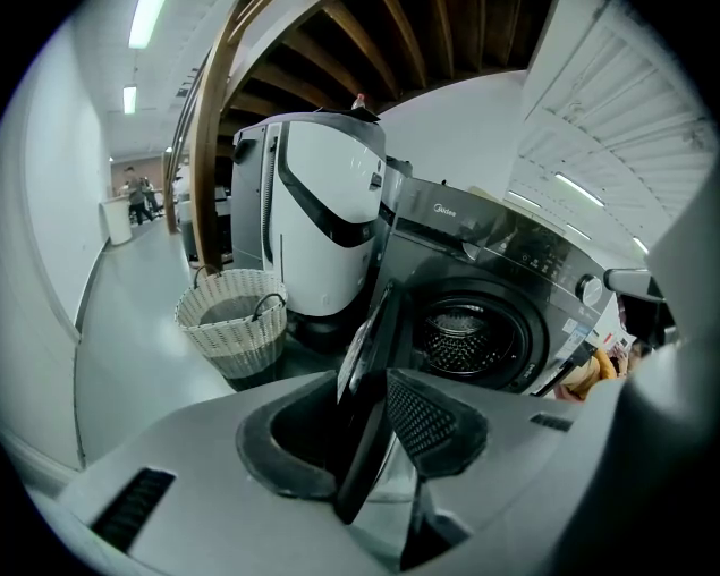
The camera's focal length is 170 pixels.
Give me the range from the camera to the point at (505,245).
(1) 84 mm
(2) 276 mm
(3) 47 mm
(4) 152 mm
(2) 276 mm
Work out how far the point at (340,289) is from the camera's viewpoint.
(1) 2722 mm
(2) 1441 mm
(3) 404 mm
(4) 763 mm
(4) 763 mm
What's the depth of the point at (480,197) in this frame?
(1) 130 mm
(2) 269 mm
(2) 269 mm
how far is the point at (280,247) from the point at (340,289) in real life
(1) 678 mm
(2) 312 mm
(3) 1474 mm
(2) 312 mm
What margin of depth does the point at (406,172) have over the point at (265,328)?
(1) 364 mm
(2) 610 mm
(2) 610 mm
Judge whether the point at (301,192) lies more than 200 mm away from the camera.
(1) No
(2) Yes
(2) Yes
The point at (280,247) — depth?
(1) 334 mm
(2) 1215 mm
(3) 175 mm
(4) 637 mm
(4) 637 mm
